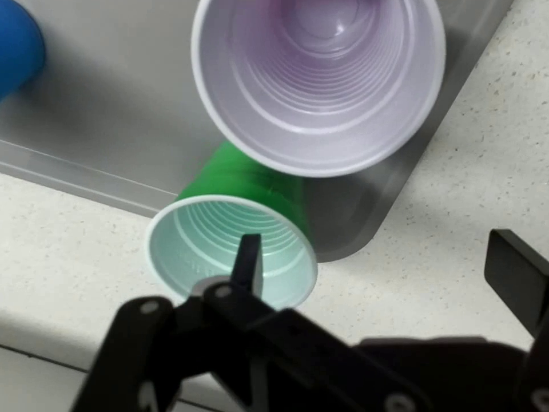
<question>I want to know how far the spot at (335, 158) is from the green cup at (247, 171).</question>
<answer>approximately 5.9 cm</answer>
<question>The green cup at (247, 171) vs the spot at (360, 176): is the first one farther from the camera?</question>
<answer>no</answer>
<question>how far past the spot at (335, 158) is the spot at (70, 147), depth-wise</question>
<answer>approximately 15.5 cm</answer>
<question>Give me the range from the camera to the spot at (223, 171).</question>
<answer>approximately 22.7 cm</answer>
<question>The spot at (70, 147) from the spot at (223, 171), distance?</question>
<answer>approximately 17.8 cm</answer>
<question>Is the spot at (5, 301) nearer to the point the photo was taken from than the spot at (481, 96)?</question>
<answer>no</answer>
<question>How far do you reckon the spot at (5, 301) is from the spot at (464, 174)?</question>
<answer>approximately 49.7 cm</answer>
